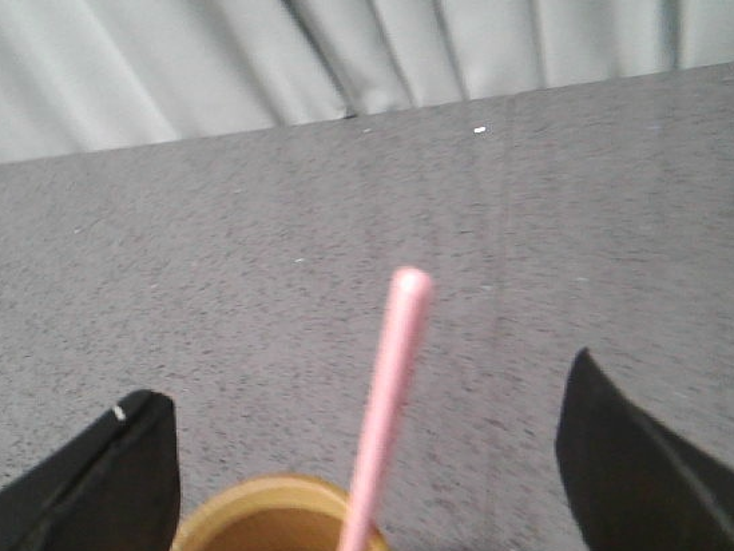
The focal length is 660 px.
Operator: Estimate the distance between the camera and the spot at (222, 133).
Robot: 68.8 centimeters
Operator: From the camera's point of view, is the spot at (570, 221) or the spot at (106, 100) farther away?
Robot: The spot at (106, 100)
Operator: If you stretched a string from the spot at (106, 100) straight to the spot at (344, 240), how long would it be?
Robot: 35.2 centimeters
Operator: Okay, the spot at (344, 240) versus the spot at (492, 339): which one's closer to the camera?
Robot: The spot at (492, 339)
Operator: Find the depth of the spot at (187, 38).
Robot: 61.1 centimeters
